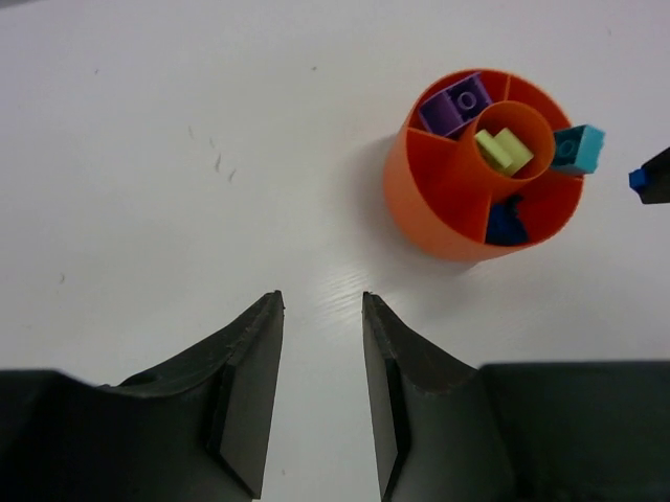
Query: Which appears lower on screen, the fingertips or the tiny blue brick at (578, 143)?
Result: The fingertips.
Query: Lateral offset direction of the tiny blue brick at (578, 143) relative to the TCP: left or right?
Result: Right.
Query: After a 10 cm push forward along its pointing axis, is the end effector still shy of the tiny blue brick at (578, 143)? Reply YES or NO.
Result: YES.
